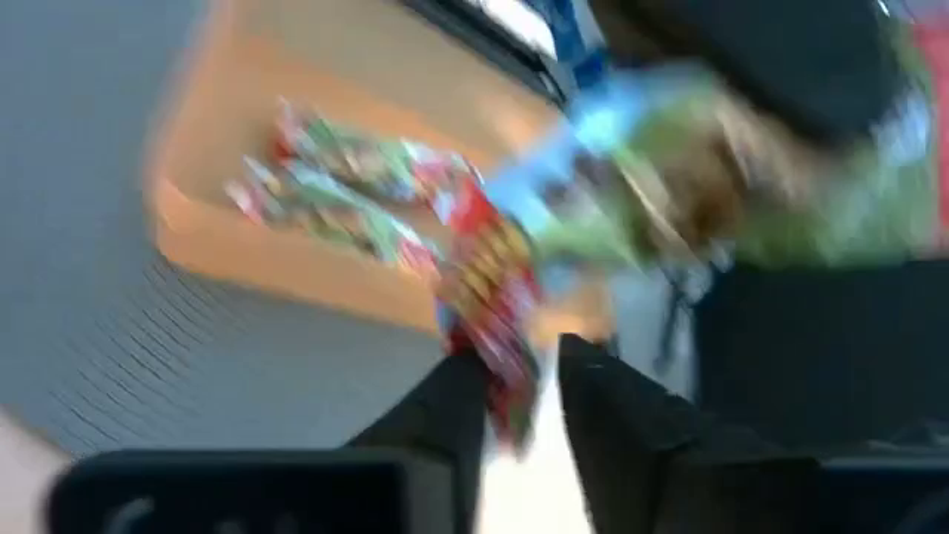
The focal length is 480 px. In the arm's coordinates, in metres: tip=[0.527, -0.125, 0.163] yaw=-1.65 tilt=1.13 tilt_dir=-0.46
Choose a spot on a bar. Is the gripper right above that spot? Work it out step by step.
Bar: at (497, 303)
Spot straight below the gripper: (287, 473)
Error right in the image ≈ -0.014 m (measured in the arm's xy plane; from this camera angle, the point appears right of the landing spot)
Error up in the image ≈ 0.003 m
Image right, in the arm's axes = (cos(yaw), sin(yaw)) = (cos(-1.65), sin(-1.65)) = (-0.079, -0.997)
Image up, in the arm's axes = (-sin(yaw), cos(yaw)) = (0.997, -0.079)
Move = error right × image right + error up × image up = -0.014 × (-0.079, -0.997) + 0.003 × (0.997, -0.079) = (0.004, 0.014) m
Goal = tip + move = (0.527, -0.125) + (0.004, 0.014) = (0.531, -0.111) m
Distance to move = √(0.004² + 0.014²) = 0.015 m
Lined up (within 0.02 m)? 0.015 < 0.02, so yes
